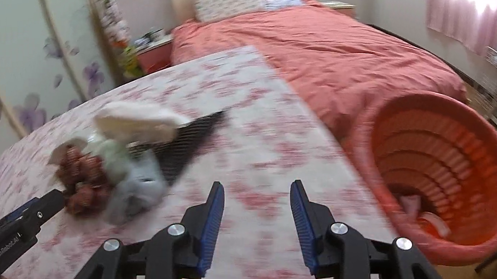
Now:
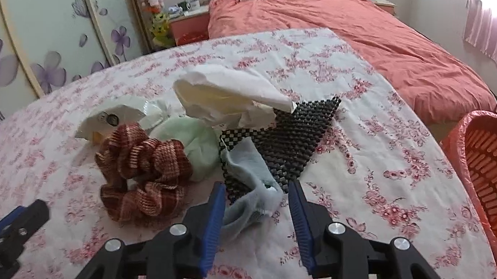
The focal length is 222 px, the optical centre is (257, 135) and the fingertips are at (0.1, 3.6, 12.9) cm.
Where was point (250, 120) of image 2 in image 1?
[147, 138]
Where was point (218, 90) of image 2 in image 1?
[120, 119]
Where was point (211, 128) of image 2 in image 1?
[125, 146]
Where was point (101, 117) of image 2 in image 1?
[62, 147]
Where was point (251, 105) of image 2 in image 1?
[146, 127]
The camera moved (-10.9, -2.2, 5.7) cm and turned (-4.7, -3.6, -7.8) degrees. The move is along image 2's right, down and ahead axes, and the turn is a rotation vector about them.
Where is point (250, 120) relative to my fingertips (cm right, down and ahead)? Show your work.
Match in image 1: (147, 138)
Lens distortion: too large to triangulate
Depth ≈ 20.3 cm
Right of the camera = (x - centre x) × depth / focal length = (250 - 257) × 20.3 / 222 = -0.6 cm
Down from the camera = (y - centre y) × depth / focal length = (120 - 135) × 20.3 / 222 = -1.4 cm
From the fingertips = (right, down, depth) - fingertips = (-0.6, -1.4, 20.3) - (0.1, 3.6, 12.9) = (-0.7, -5.0, 7.4) cm
If I closed now, would that point be between the fingertips? no
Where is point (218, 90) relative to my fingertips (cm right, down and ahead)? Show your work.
Match in image 1: (120, 119)
Lens distortion: too large to triangulate
Depth ≈ 17.0 cm
Right of the camera = (x - centre x) × depth / focal length = (218 - 257) × 17.0 / 222 = -3.0 cm
Down from the camera = (y - centre y) × depth / focal length = (90 - 135) × 17.0 / 222 = -3.4 cm
From the fingertips = (right, down, depth) - fingertips = (-3.0, -3.4, 17.0) - (0.1, 3.6, 12.9) = (-3.1, -7.0, 4.1) cm
If I closed now, would that point be between the fingertips? no
